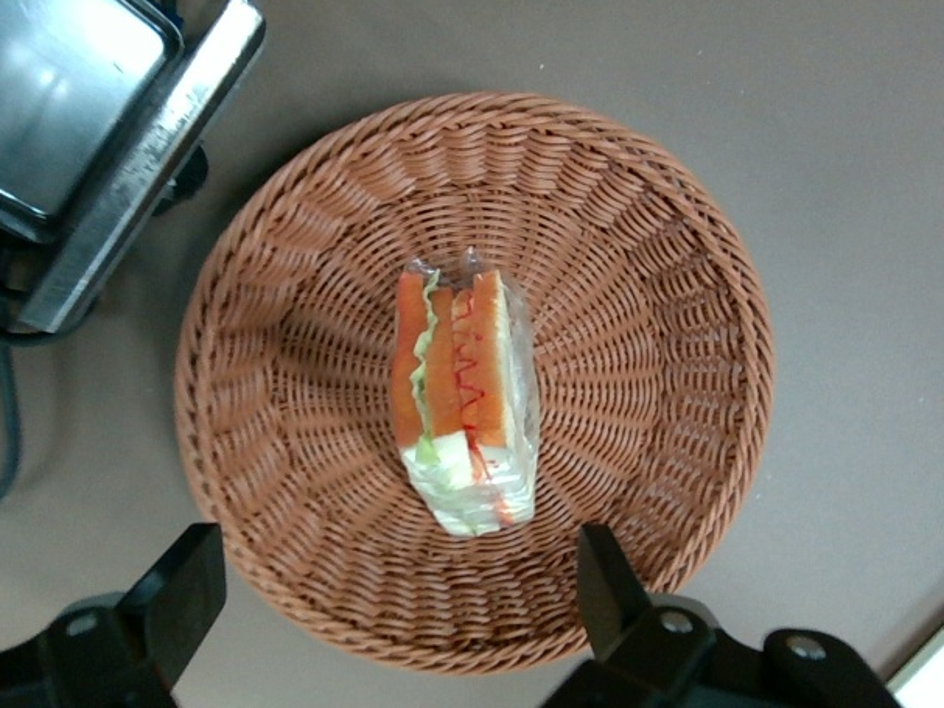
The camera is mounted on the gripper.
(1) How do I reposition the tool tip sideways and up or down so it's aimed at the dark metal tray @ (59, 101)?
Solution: 6 in left, 5 in up
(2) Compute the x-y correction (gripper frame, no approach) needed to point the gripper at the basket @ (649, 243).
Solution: 5 in right, 3 in up
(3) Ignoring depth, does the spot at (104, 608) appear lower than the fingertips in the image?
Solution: yes
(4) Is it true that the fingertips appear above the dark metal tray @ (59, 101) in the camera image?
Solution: no
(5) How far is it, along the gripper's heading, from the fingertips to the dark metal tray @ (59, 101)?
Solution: 4 in
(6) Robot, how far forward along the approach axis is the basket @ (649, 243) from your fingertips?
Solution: 6 in
